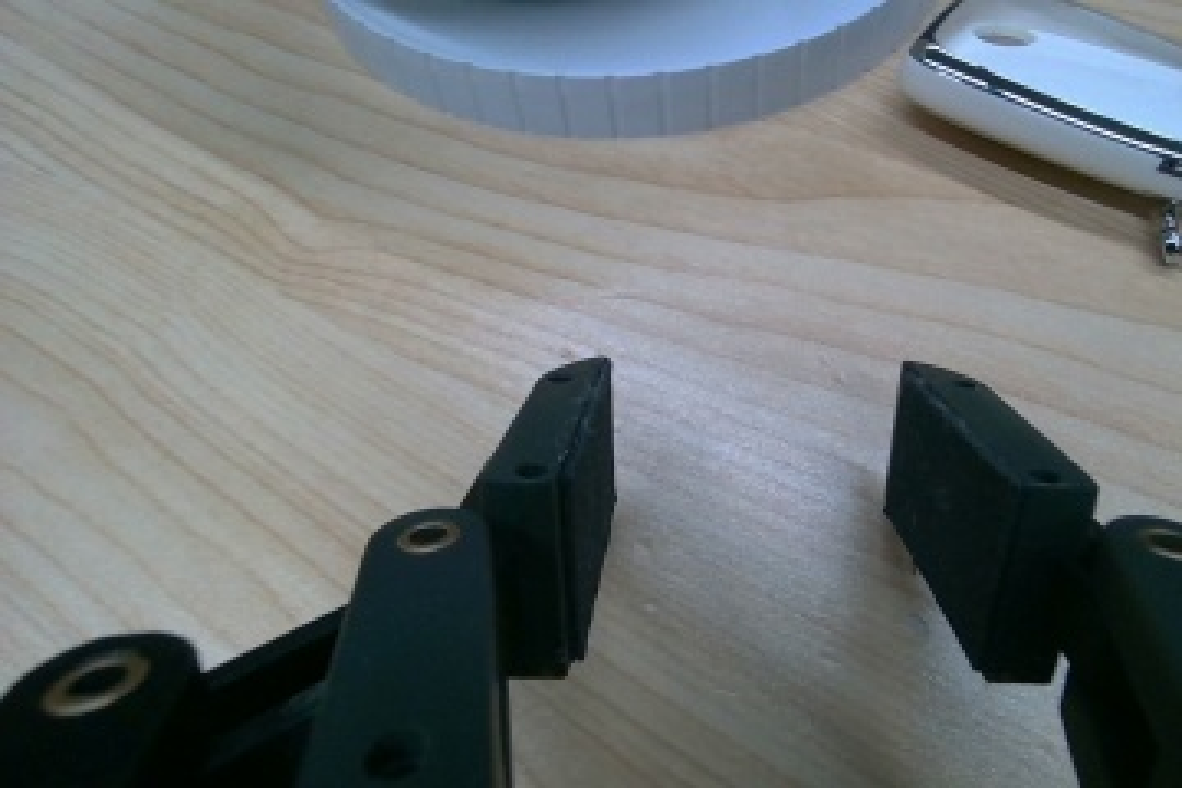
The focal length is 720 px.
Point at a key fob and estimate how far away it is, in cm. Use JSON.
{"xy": [1065, 83], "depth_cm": 13.5}
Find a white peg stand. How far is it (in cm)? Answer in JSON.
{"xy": [543, 67], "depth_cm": 14.5}
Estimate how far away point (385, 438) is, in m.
0.12
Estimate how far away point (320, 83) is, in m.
0.17
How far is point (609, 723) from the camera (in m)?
0.10
